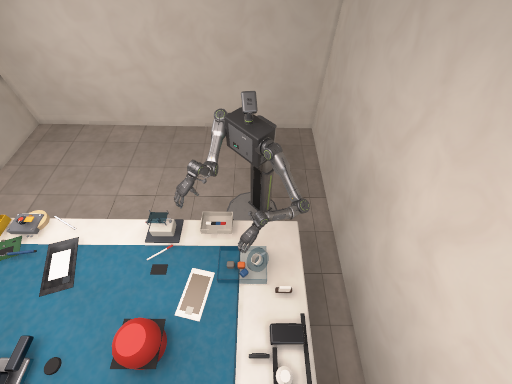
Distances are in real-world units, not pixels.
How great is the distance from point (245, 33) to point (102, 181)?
264.7cm

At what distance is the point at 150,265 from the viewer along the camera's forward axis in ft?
6.279

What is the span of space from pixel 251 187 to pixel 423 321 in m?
1.749

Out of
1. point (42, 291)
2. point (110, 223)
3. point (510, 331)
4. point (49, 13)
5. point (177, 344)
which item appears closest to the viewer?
point (510, 331)

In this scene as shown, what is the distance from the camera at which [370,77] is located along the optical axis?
2.094m

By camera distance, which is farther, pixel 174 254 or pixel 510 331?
pixel 174 254

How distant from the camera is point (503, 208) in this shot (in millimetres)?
974

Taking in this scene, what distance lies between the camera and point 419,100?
58.03 inches

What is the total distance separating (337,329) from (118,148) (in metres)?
3.709

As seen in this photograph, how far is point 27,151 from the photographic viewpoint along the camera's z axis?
3.684 m

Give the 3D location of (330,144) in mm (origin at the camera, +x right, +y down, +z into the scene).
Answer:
(934, -595, 3144)

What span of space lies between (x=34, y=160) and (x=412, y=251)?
4.666 metres

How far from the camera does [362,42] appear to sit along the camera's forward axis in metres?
2.257

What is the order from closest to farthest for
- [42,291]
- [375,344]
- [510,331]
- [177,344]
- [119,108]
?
[510,331] → [177,344] → [42,291] → [375,344] → [119,108]

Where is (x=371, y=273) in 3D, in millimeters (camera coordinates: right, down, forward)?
(936, 661, 2033)

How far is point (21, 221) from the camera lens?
2.015 meters

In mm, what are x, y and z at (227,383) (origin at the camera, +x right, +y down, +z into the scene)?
(-169, 1138, 1490)

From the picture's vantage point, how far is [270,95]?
3675 mm

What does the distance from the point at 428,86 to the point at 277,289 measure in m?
1.565

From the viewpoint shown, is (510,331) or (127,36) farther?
(127,36)

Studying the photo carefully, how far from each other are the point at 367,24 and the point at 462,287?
2.136 m

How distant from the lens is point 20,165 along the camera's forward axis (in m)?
3.514
